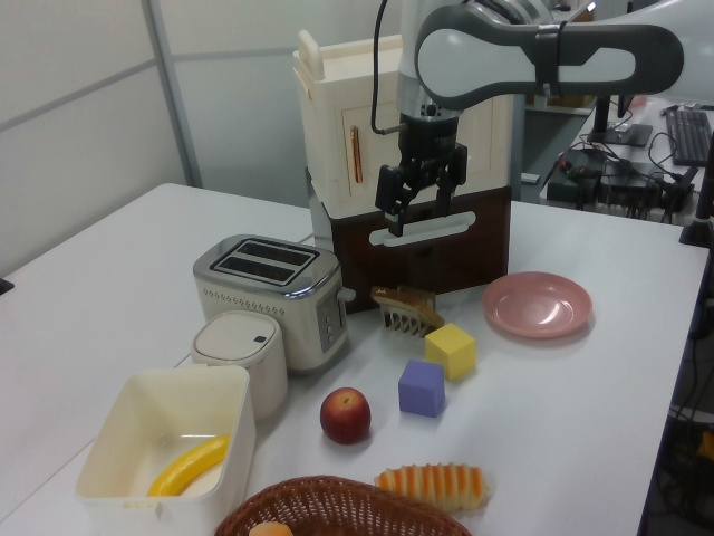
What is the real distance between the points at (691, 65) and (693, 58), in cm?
0.6
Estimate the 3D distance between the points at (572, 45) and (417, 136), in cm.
26.8
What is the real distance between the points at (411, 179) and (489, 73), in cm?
24.6
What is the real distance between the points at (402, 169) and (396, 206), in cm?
5.1
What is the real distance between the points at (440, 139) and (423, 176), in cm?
5.9
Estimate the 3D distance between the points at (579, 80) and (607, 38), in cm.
4.3
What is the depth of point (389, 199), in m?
0.88
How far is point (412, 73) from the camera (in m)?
0.81
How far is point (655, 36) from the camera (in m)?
0.59
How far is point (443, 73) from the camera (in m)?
0.68
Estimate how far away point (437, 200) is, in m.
0.98
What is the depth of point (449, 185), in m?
0.95
